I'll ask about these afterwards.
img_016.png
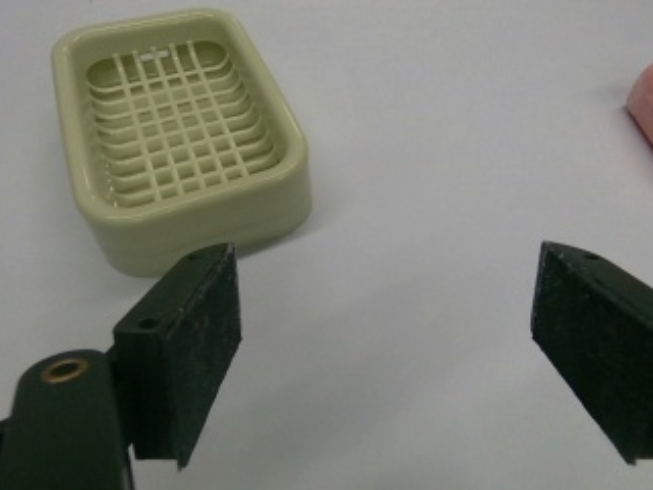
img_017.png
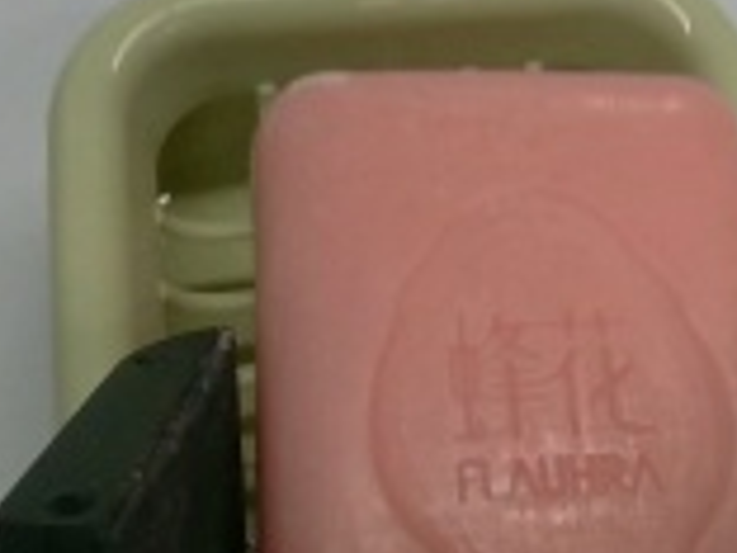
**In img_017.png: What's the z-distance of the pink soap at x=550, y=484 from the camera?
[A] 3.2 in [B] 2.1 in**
A

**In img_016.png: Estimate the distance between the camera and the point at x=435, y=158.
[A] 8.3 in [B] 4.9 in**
A

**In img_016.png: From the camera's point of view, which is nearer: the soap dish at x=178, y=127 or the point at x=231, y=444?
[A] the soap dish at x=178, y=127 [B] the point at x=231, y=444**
B

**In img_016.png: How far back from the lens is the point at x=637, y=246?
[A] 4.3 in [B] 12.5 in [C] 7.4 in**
C

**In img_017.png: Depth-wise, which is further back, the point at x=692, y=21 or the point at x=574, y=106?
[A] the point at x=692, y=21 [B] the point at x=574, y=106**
A

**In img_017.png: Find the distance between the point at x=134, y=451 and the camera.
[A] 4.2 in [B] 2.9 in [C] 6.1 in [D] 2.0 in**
B

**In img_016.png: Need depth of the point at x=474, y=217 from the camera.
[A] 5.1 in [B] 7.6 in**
B

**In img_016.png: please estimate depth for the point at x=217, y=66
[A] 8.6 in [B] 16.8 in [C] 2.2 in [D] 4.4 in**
A

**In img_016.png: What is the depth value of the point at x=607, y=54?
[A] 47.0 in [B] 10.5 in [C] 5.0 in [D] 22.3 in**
B

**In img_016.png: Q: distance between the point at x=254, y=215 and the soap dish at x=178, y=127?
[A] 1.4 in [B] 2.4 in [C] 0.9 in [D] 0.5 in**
B

